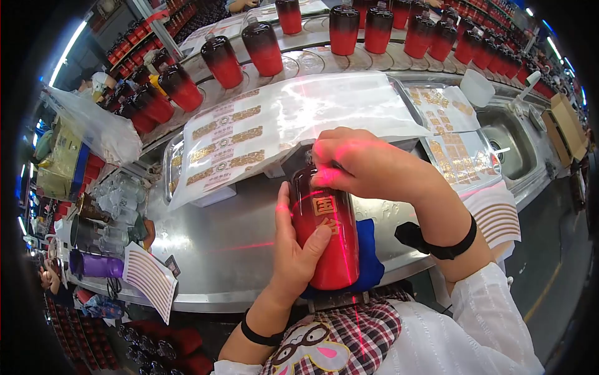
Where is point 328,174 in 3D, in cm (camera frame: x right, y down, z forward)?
(2.0, -2.5, 20.7)

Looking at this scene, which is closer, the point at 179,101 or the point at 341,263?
the point at 341,263

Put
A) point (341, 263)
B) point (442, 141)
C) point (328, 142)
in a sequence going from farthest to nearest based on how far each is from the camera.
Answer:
point (442, 141), point (341, 263), point (328, 142)

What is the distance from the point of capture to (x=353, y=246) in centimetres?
25.3

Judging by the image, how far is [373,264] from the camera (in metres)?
0.29

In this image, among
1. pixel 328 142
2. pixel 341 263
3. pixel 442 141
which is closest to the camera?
pixel 328 142

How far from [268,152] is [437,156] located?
0.38 metres

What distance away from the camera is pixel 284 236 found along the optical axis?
232 millimetres

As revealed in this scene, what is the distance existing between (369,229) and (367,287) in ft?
0.33

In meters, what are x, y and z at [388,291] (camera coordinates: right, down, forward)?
(0.184, 0.219, 0.383)

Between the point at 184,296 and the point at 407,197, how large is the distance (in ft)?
1.56

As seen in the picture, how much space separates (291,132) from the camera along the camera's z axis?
1.175 ft

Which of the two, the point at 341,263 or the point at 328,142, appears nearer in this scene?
the point at 328,142

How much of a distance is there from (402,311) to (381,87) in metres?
0.46

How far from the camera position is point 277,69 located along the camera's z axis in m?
0.46

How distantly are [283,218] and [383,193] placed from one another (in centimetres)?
12.8

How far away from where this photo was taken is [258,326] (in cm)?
22.8

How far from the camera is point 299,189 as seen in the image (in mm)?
255

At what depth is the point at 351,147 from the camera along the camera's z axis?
0.562 feet

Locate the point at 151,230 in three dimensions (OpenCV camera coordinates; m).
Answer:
(-0.441, 0.094, 0.396)

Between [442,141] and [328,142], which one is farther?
[442,141]

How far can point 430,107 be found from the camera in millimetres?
419

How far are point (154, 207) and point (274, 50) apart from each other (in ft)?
1.81
